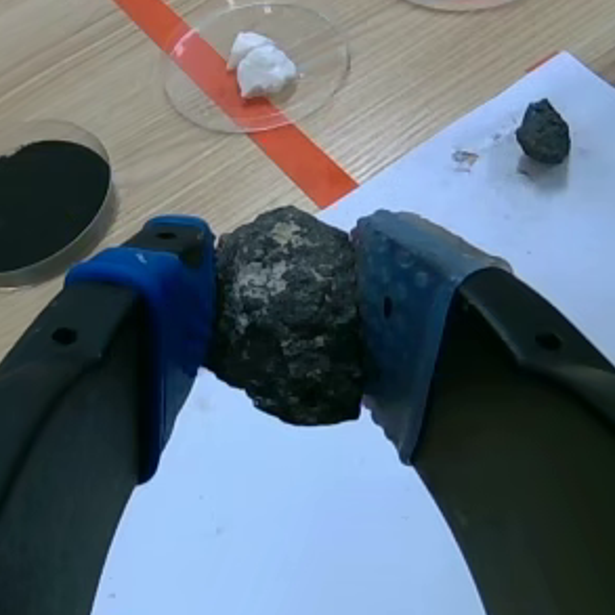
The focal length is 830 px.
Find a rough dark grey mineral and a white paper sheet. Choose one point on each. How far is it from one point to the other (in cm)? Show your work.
Rough dark grey mineral: pixel (286, 334), depth ≈ 12.7 cm
White paper sheet: pixel (286, 580), depth ≈ 25.7 cm
Gap in the image plane ≈ 9.1 cm
Depth gap = 25.7 - 12.7 = 13.0 cm
Straight-line distance = √(gap in the image plane² + depth gap²) = √(9.1² + 13.0²) = 15.9 cm
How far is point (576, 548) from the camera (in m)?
0.09
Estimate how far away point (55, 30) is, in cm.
44.2
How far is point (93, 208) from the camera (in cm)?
35.6
